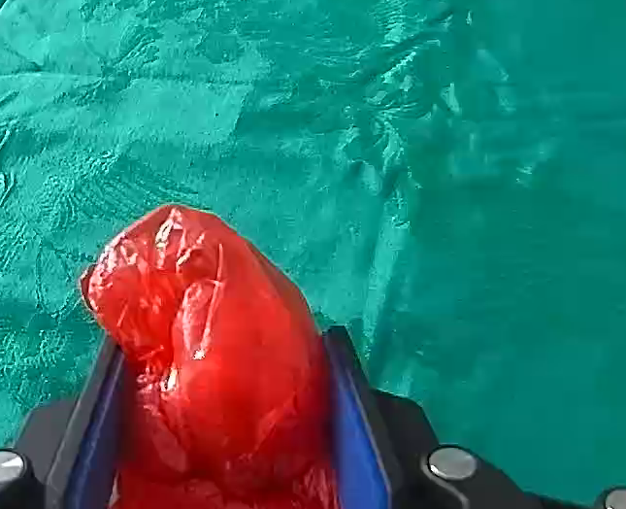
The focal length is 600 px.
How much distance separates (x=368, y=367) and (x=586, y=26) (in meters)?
0.19

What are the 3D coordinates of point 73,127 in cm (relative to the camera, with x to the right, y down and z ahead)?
(-10.5, -5.5, 24.3)

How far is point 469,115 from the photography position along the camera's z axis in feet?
0.76

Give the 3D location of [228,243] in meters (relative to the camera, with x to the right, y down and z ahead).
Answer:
(-0.017, -0.002, 0.119)

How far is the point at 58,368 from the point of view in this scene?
0.19m

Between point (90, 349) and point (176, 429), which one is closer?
point (176, 429)

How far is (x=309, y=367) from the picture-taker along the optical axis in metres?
0.11

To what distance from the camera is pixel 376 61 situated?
0.809ft

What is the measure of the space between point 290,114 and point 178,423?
16.0 cm

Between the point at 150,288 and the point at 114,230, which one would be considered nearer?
the point at 150,288

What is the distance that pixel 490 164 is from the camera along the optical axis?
0.22 m

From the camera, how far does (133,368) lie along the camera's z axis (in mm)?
112

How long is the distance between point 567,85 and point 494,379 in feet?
0.43

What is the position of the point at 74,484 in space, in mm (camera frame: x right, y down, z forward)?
(-34, 34, 78)

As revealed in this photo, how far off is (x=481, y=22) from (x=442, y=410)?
0.569 feet

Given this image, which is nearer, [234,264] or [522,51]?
[234,264]

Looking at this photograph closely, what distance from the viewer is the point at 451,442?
0.18 metres

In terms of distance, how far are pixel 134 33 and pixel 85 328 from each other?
0.494ft

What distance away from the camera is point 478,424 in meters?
0.18

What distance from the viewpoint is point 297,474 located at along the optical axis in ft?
0.36

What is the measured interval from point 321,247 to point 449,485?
5.45 inches

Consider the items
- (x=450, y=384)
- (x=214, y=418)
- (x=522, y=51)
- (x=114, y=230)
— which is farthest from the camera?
(x=522, y=51)

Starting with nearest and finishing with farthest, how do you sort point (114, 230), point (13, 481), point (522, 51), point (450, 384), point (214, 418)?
point (13, 481) → point (214, 418) → point (450, 384) → point (114, 230) → point (522, 51)
